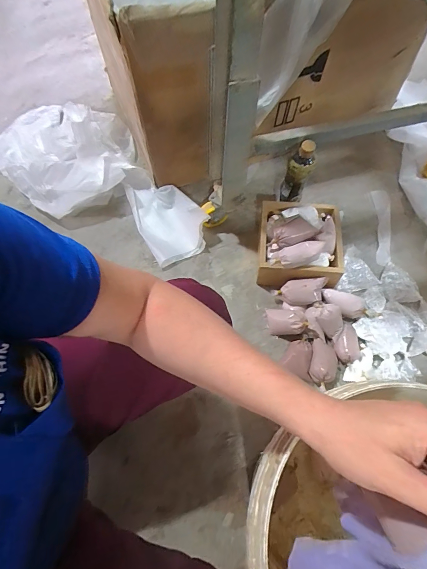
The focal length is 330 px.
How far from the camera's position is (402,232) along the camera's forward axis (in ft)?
2.755

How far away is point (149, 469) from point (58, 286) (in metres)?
0.539

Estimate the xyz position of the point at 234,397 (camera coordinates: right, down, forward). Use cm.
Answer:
(1.8, 9.8, 28.4)

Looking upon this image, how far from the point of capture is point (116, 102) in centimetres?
100.8

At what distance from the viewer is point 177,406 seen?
68.2 centimetres

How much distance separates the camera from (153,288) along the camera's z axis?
0.334m

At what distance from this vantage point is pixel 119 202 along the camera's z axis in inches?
35.75

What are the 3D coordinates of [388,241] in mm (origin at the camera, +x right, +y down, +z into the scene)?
(440, -107, 829)

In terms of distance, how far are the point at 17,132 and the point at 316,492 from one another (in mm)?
1124

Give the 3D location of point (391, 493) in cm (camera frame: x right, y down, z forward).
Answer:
(11.3, 13.3, 20.9)

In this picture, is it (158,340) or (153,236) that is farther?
(153,236)

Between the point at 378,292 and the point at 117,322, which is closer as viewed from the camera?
the point at 117,322

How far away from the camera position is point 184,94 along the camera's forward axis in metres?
0.705

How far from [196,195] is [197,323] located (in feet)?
2.164

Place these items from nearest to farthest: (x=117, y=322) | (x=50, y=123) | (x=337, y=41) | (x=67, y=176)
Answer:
(x=117, y=322) < (x=337, y=41) < (x=67, y=176) < (x=50, y=123)

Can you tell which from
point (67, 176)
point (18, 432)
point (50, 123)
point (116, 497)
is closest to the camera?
point (18, 432)

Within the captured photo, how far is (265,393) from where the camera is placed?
269 millimetres

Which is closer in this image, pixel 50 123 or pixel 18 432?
pixel 18 432

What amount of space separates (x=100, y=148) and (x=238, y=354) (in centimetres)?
78.0

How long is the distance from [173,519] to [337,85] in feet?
3.360

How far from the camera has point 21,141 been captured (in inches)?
35.33

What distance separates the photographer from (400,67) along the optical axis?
875 mm

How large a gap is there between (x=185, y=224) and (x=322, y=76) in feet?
1.549
